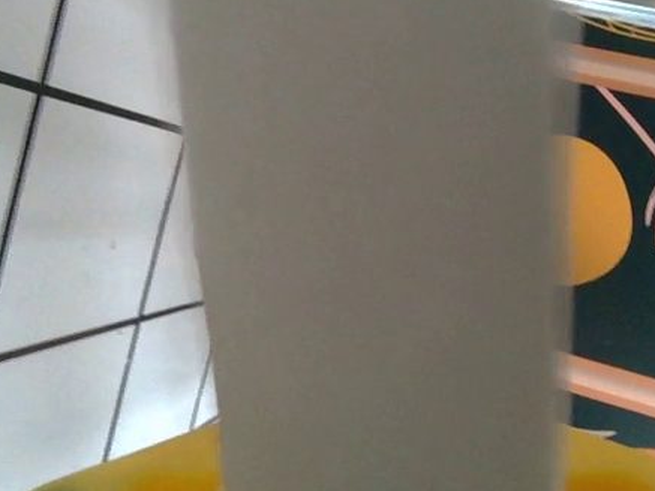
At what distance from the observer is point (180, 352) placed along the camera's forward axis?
1.221 ft

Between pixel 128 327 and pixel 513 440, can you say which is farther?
pixel 128 327

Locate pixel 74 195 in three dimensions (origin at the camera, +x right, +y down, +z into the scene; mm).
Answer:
(-100, -20, 240)

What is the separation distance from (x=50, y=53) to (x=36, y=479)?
18.5 centimetres

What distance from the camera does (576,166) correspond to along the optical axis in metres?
0.667

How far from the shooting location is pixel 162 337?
1.133 ft

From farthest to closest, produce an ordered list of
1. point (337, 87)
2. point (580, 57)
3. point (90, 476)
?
point (580, 57) → point (90, 476) → point (337, 87)

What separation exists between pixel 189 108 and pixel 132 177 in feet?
0.778

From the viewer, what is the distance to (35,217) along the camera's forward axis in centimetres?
22.4

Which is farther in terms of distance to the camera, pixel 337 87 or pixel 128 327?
pixel 128 327

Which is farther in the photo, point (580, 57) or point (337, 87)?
point (580, 57)

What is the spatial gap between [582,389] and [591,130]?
0.301m

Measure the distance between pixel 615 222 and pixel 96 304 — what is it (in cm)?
58.2

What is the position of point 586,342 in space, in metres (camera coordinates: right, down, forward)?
(0.301, 0.112, 0.673)

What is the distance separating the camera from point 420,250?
0.164 feet

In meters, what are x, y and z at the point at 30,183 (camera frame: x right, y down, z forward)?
(-0.106, -0.022, 0.217)

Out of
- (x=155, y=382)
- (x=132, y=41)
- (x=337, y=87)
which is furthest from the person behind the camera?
(x=155, y=382)

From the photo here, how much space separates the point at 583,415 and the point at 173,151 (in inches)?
22.79

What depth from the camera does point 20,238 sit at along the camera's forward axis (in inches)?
8.67

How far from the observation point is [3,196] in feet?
0.682

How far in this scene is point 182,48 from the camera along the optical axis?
0.048 metres

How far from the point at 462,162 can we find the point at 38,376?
0.249 meters

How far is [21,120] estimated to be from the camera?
20.4 cm
